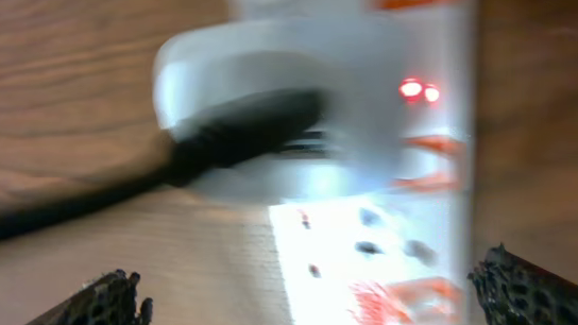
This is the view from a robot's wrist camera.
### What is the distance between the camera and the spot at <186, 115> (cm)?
9.4 centimeters

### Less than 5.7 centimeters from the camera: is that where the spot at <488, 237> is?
no

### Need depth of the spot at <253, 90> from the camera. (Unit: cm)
8.4 centimeters

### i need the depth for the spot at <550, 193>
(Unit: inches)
4.9 inches

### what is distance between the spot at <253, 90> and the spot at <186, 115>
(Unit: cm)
2.2 centimeters

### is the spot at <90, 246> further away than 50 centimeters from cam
no

